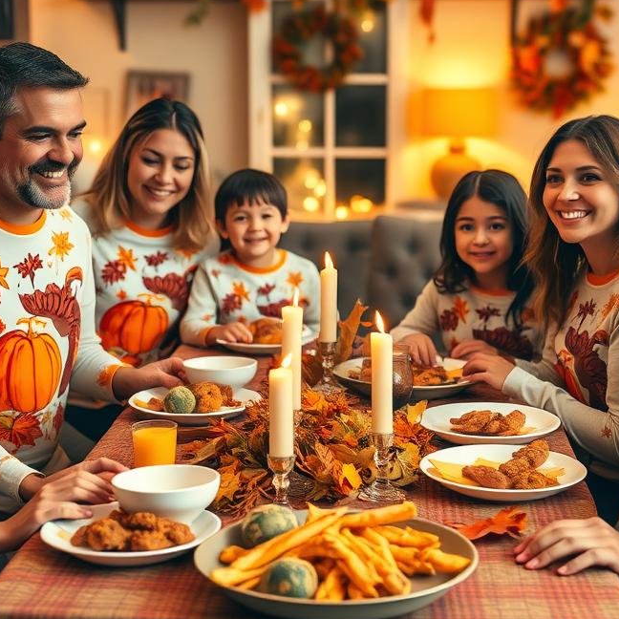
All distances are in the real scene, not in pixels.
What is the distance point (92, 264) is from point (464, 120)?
3.57 meters

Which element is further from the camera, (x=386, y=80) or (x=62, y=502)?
(x=386, y=80)

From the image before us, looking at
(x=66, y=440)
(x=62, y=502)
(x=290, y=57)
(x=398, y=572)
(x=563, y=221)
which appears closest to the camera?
(x=398, y=572)

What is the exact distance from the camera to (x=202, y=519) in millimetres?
1405

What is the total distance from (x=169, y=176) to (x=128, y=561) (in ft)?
5.37

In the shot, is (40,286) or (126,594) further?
(40,286)

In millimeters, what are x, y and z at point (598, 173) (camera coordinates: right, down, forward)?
(601, -283, 2121)

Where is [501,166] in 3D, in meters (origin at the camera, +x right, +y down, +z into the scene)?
(1.13, -0.84, 6.00)

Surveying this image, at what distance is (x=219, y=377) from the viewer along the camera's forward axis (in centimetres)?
209

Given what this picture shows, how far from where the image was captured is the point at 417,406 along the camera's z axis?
1.82 metres

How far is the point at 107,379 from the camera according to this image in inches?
93.8

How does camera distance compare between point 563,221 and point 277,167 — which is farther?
point 277,167

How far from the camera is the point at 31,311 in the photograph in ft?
7.31

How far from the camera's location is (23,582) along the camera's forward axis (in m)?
1.24

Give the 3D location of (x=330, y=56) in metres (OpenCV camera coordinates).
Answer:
(0.13, -1.48, 5.94)

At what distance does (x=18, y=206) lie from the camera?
7.25ft

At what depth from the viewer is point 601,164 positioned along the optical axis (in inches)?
83.3

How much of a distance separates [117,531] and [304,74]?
4.87 metres

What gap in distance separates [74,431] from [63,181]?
0.77 m

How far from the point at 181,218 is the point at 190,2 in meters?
3.51

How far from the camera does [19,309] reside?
220 centimetres

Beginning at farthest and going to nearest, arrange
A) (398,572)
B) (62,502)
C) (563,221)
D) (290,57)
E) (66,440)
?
(290,57) → (66,440) → (563,221) → (62,502) → (398,572)

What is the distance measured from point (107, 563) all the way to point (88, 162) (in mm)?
4755
